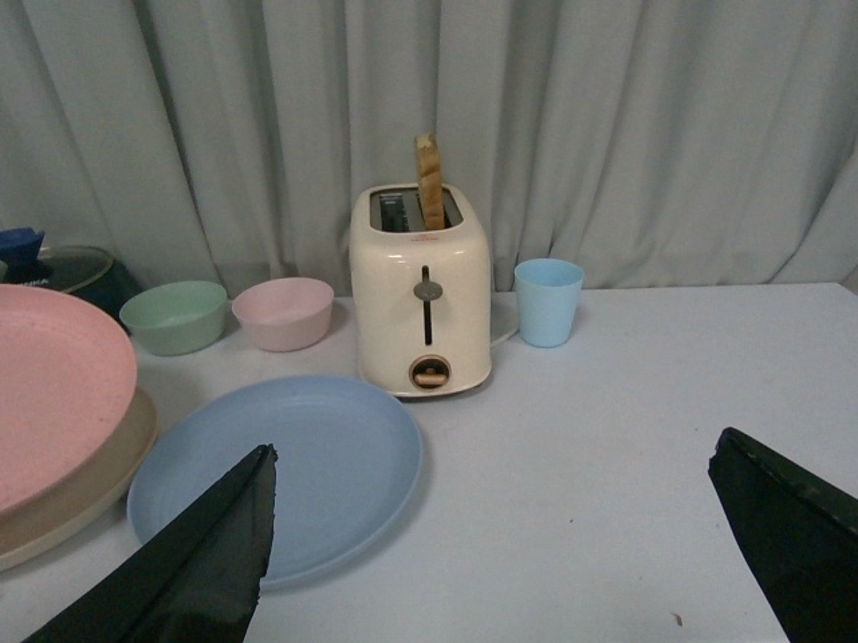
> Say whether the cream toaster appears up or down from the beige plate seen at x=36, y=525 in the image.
up
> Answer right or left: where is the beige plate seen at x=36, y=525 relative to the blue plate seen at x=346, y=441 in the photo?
left
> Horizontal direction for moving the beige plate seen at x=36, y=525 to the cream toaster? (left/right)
right
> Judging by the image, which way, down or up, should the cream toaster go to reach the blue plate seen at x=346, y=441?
down
